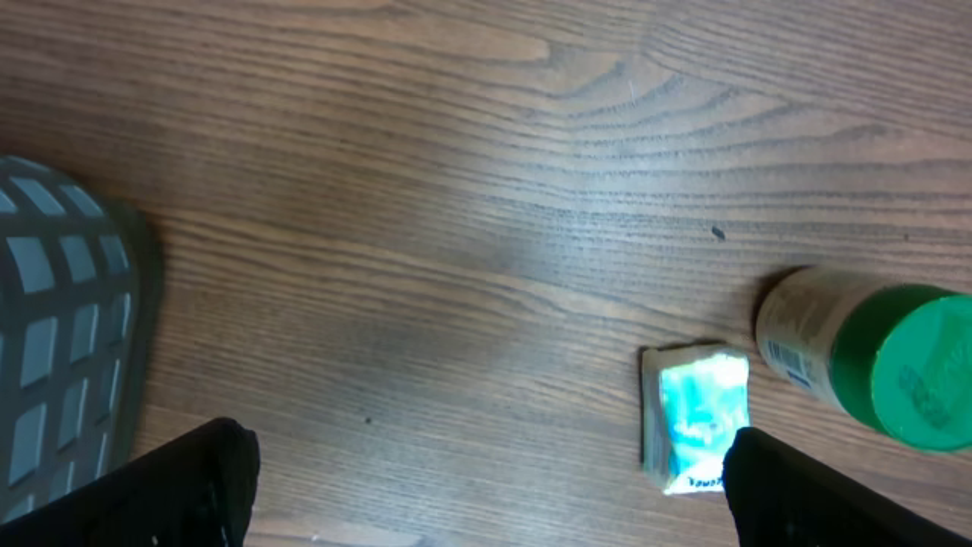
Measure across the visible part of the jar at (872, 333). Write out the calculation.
Physical span ~ 6.4 cm
Edges: (856, 420), (883, 276)
Apparent span = sqrt((883 - 856)**2 + (420 - 276)**2) = 147 px
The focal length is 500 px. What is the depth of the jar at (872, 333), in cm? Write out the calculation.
Distance = focal length * physical span / apparent span = 500 * 6.4 / 147 = 21.8 cm
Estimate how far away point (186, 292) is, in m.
0.264
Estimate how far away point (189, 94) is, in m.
0.250
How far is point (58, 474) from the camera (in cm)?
19.3
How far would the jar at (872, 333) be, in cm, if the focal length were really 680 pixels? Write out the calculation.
Distance = focal length * physical span / apparent span = 680 * 6.4 / 147 = 29.6 cm
